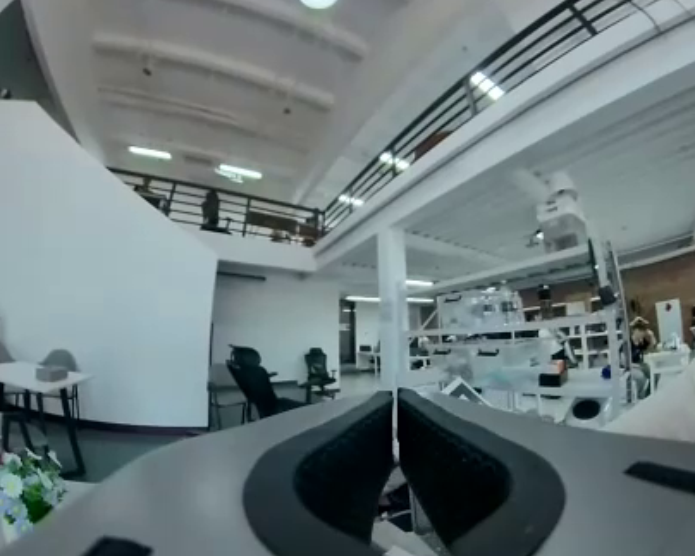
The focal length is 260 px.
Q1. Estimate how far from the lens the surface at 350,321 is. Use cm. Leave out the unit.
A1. 631.1

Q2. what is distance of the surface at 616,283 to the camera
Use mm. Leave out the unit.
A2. 1373

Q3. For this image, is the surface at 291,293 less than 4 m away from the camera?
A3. no

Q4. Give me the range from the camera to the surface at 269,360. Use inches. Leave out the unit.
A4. 204.8

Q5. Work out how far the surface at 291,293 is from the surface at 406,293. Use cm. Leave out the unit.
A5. 324.8

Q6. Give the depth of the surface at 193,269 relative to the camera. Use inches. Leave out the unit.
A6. 118.3

